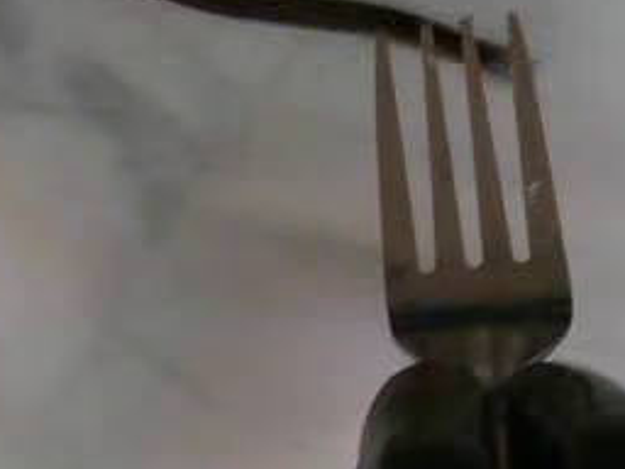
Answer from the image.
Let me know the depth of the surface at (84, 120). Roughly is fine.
Close to 70 cm.
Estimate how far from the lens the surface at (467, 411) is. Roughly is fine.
That's 8 cm.
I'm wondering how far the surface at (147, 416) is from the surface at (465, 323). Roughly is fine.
Looks like 55 cm.
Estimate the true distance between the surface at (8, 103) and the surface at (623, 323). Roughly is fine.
About 45 cm apart.
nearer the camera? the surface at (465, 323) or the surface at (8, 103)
The surface at (465, 323) is the nearer one.
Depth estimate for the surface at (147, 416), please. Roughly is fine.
The camera is 64 cm from the surface at (147, 416).
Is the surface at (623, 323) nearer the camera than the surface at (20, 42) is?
yep
